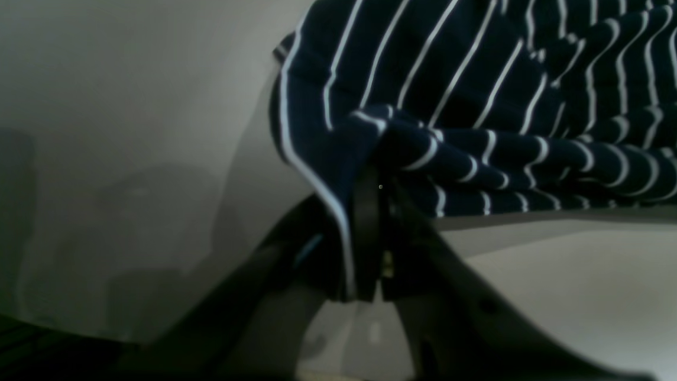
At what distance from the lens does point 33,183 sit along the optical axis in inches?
10.31

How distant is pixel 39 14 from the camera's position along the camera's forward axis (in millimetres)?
271

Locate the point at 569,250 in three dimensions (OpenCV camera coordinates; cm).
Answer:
(16.5, 4.3, 21.7)

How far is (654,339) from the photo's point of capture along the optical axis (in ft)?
0.68

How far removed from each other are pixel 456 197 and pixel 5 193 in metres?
0.34

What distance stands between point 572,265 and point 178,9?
0.35 m

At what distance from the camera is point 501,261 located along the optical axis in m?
0.22

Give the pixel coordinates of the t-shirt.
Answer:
(475, 74)

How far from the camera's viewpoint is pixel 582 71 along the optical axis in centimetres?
20.9

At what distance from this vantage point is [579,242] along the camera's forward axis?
8.53 inches

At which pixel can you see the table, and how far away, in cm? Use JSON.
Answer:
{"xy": [120, 103], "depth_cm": 26.1}

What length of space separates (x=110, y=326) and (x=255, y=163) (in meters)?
0.17

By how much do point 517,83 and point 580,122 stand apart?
0.05 meters

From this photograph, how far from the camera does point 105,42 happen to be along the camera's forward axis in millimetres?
266

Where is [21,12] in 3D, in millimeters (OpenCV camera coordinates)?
(-254, -143, 272)

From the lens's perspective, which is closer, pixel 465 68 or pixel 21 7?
pixel 465 68

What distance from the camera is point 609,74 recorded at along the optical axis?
0.679 feet
